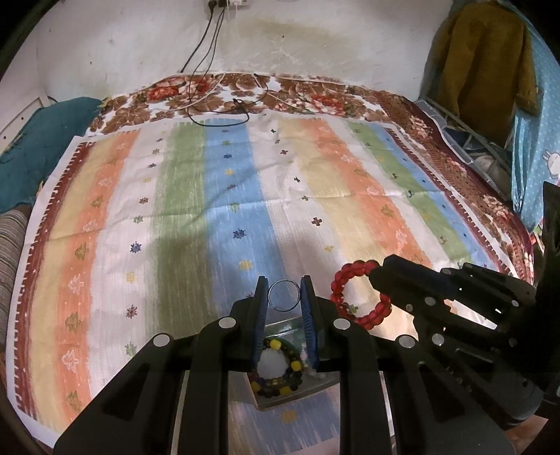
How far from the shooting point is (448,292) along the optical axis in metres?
0.102

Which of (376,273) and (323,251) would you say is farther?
(323,251)

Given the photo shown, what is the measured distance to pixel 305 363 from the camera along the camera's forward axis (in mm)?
241

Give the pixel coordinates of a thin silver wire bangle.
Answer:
(284, 296)

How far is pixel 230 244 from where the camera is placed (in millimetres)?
346

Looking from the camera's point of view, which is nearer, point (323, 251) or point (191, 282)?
point (191, 282)

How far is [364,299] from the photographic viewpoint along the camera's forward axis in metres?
0.316

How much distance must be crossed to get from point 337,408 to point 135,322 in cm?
29.7

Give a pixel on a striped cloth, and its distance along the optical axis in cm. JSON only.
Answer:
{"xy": [244, 195], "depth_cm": 41.2}

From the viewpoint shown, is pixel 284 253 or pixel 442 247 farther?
pixel 442 247

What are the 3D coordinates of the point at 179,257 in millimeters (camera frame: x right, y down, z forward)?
(-166, 41, 313)

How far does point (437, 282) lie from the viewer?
0.108 metres

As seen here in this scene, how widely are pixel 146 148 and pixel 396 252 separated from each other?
25.88 inches

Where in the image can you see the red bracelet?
(360, 294)

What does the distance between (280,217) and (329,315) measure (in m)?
0.315

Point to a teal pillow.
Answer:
(38, 139)

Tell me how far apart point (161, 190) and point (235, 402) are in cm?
40.2

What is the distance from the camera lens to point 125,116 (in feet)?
1.789

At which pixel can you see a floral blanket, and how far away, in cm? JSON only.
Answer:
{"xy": [308, 91], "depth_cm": 77.3}

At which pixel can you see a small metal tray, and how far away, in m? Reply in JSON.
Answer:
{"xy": [298, 393], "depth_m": 0.213}

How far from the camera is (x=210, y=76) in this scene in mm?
702

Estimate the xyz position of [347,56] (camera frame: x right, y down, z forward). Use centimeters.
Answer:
(30.7, -85.1, 75.6)

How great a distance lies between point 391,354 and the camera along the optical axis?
0.061 metres
